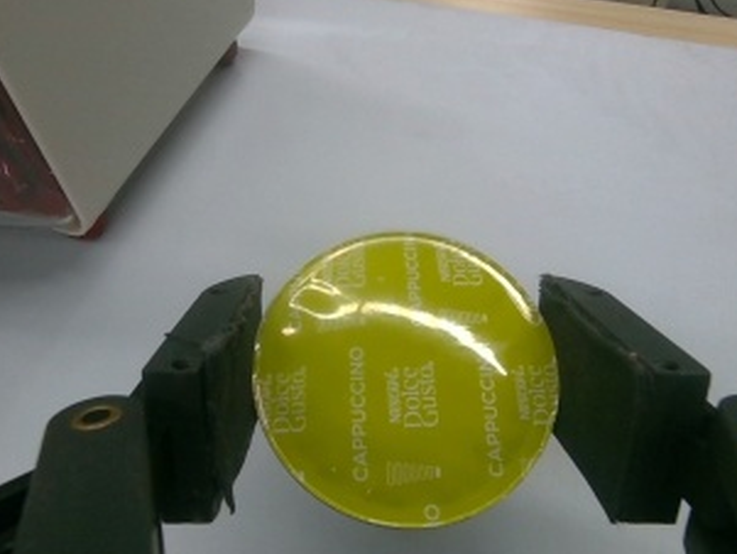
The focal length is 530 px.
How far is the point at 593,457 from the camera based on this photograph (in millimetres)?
82

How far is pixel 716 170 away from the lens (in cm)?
23.5

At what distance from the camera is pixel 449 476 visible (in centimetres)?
8.3

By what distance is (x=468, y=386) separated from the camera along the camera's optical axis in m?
0.087

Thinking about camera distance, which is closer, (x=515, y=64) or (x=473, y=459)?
(x=473, y=459)

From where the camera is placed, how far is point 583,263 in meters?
0.200

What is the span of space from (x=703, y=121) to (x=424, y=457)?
0.251 meters

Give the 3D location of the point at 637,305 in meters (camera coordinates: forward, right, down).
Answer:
(0.189, 0.095, 0.010)

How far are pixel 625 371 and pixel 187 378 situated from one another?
59mm

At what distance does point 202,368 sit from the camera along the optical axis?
70 millimetres

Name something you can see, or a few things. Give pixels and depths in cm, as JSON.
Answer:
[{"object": "yellow capsule", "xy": [405, 378], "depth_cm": 8.7}]

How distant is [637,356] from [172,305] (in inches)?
5.92

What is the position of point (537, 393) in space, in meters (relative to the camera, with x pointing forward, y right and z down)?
(0.088, 0.028, 0.019)

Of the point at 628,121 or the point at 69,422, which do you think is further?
the point at 628,121

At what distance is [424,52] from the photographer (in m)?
0.284

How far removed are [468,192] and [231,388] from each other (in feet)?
0.532

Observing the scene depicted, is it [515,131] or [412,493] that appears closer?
[412,493]

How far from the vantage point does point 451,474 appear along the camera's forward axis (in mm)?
83
